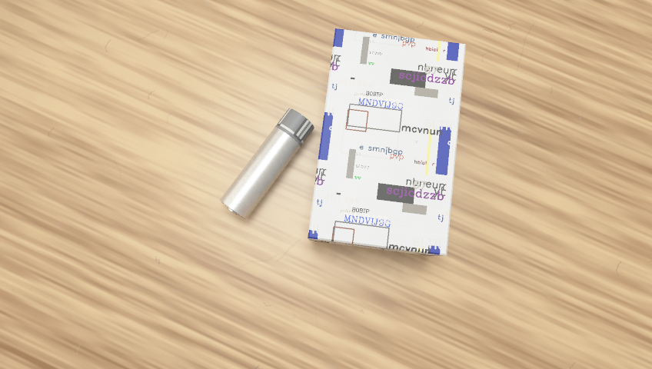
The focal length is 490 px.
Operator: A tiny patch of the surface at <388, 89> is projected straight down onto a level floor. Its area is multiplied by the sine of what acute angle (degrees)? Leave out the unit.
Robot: 90
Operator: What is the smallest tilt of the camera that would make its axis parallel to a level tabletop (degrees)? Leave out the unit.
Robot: 82
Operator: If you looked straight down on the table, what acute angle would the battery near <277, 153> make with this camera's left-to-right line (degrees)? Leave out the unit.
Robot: 54
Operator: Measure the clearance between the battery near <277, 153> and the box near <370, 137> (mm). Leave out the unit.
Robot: 6
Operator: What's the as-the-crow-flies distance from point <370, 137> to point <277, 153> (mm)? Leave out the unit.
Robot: 54
